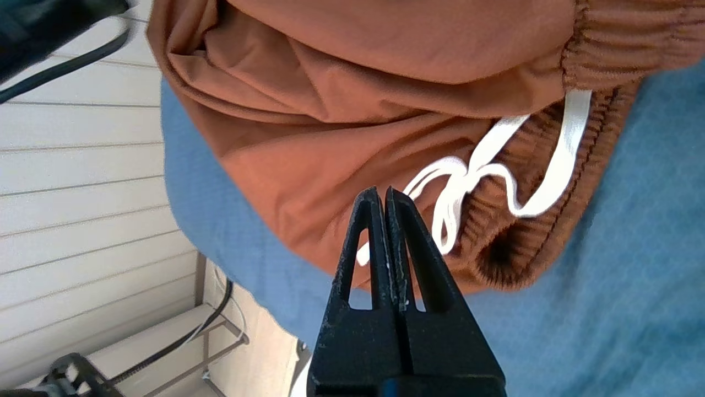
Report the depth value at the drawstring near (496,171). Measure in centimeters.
19.0
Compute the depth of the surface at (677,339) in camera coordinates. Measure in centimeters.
18.1
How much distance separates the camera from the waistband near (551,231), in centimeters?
19.3
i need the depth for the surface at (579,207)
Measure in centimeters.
18.7
